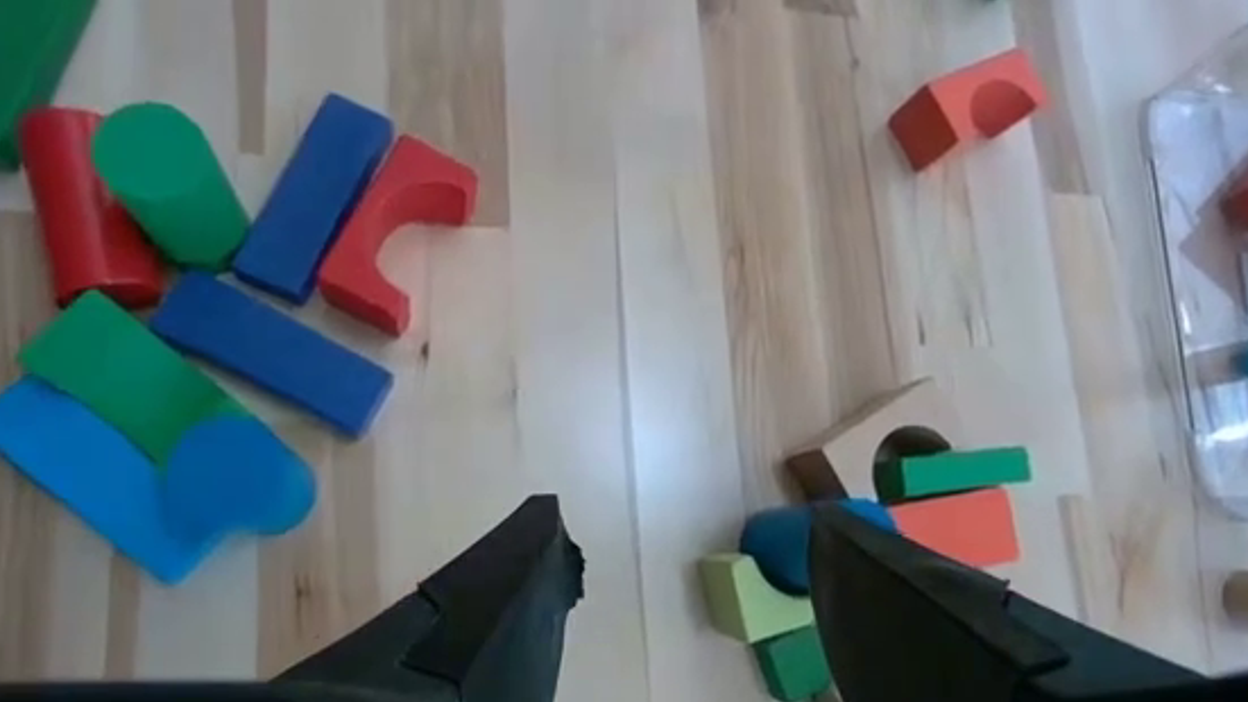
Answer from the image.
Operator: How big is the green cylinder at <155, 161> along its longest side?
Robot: 5.2 cm
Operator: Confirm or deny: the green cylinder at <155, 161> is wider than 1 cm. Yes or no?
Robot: yes
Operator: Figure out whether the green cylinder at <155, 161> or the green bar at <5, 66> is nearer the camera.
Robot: the green cylinder
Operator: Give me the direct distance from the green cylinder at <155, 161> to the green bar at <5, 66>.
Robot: 9.1 cm
